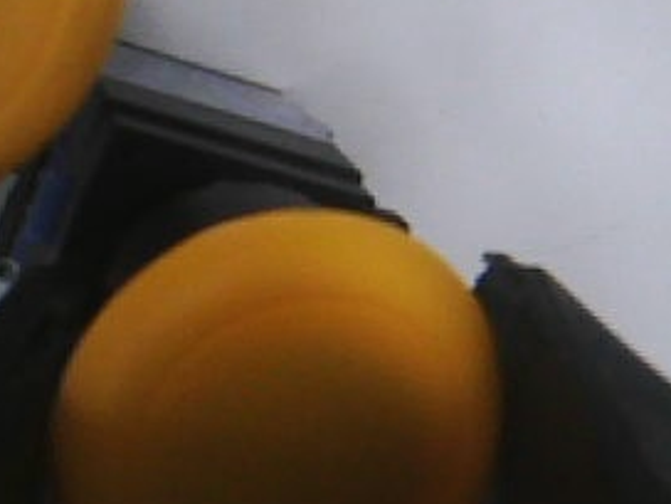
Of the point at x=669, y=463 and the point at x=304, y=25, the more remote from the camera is the point at x=304, y=25.
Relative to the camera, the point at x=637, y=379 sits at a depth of 0.099m.
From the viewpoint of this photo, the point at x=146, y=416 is 0.100m away.
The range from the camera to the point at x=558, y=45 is 0.184m.
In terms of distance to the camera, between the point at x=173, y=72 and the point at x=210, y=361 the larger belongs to the point at x=173, y=72.
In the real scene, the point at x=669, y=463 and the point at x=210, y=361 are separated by 0.036m, point to point.
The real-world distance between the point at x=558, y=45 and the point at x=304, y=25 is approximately 0.041m.
